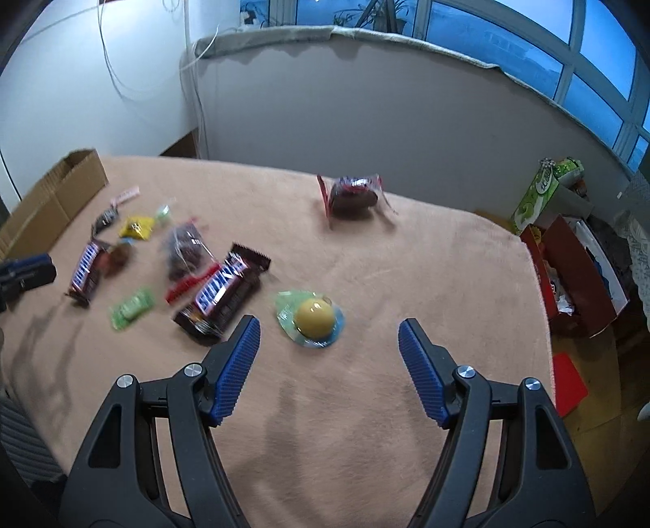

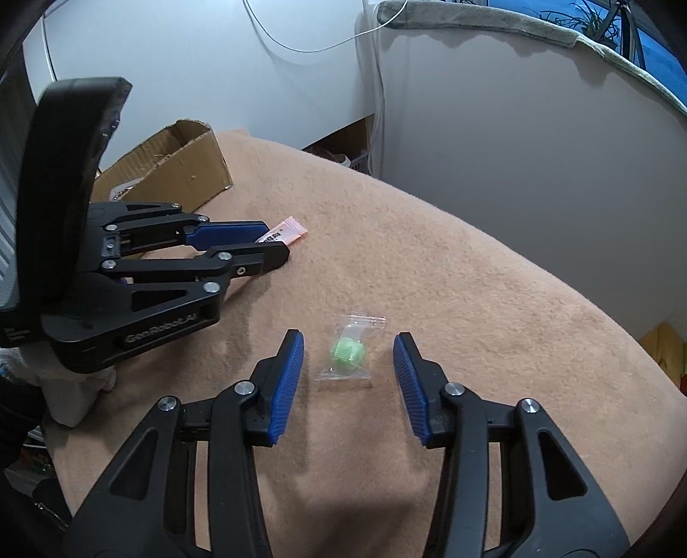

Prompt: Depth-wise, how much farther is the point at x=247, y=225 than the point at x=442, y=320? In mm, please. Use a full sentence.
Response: The point at x=247, y=225 sits deeper in the scene than the point at x=442, y=320, by 35 millimetres.

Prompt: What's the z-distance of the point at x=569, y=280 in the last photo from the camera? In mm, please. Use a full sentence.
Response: The camera sees the point at x=569, y=280 in the last photo at a depth of 485 millimetres.

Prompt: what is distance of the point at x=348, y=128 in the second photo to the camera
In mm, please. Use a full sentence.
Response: The picture puts the point at x=348, y=128 in the second photo at a depth of 676 millimetres.

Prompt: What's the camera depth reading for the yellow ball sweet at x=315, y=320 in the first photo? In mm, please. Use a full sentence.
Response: The depth of the yellow ball sweet at x=315, y=320 in the first photo is 162 millimetres.

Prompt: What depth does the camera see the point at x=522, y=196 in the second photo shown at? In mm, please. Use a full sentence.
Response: The z-distance from the camera to the point at x=522, y=196 in the second photo shown is 477 millimetres.

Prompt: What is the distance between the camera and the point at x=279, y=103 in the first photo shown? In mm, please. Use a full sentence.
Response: The picture puts the point at x=279, y=103 in the first photo shown at a depth of 603 millimetres.

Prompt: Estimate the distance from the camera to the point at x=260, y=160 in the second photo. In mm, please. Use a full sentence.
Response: Looking through the camera, the point at x=260, y=160 in the second photo is about 257 millimetres away.

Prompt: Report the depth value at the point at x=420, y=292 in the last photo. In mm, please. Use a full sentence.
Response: The distance between the lens and the point at x=420, y=292 in the last photo is 143 millimetres.

